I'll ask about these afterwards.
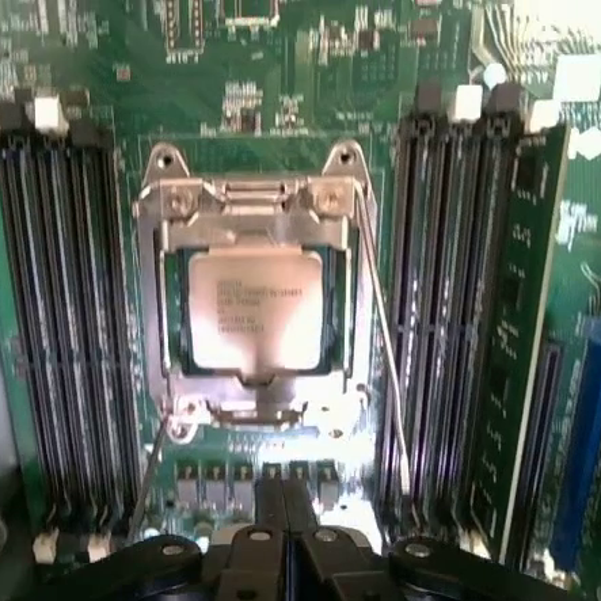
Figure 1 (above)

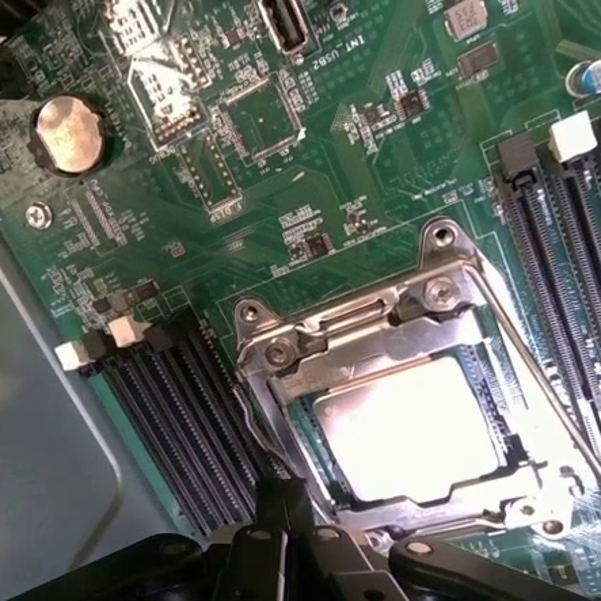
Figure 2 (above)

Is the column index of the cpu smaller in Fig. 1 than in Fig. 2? Yes.
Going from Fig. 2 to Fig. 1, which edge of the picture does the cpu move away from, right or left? Right.
